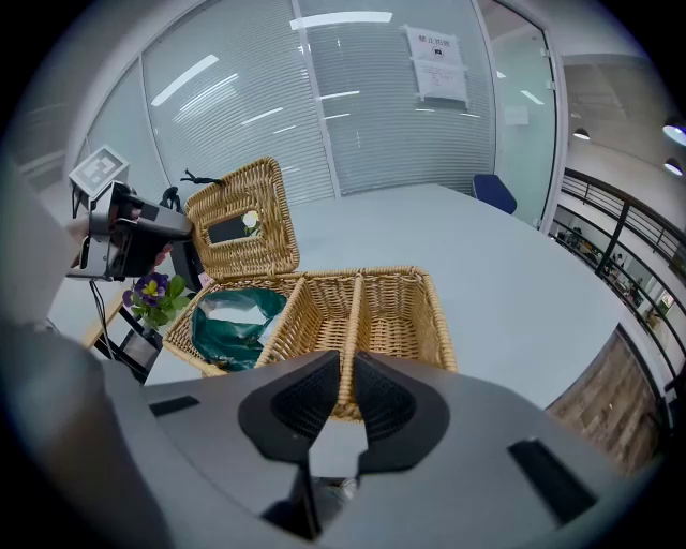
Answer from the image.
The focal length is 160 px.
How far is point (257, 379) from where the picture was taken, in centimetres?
6.5 cm

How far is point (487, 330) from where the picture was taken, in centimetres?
15.9 cm

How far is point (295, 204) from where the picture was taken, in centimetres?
88.3 cm

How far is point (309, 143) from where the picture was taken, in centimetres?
70.0 cm

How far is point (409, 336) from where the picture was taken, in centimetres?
17.6 cm

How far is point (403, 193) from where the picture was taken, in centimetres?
70.8 cm

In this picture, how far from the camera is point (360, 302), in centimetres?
13.7 cm

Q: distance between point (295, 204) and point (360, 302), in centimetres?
91.8 cm

